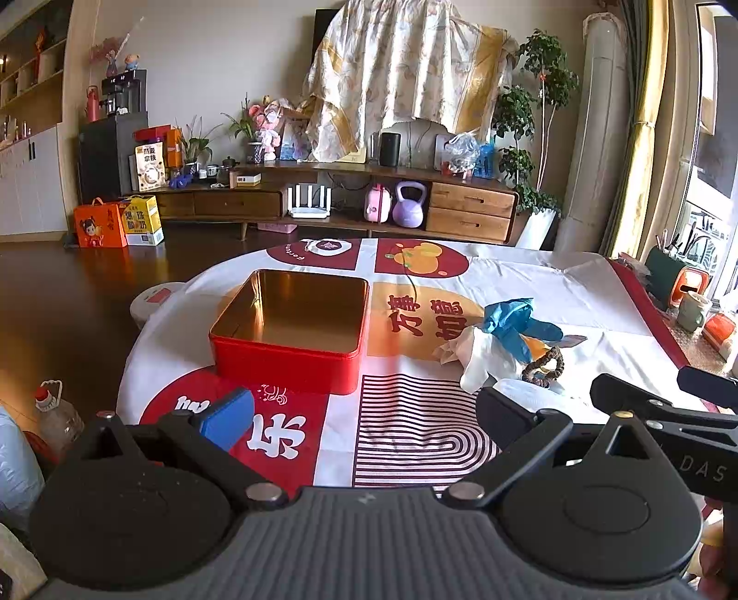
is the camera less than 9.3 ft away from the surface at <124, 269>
yes
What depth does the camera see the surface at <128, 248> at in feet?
It's about 6.2 ft away.
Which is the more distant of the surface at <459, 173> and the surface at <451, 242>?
The surface at <459, 173> is further.
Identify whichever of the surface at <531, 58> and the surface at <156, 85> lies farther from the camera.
The surface at <156, 85>, I'd say.
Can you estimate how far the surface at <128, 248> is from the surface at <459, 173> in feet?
Around 7.2 ft, point to point.
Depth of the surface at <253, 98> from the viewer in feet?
Looks like 6.0 ft.
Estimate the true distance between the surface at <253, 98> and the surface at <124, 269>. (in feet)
~4.4 ft
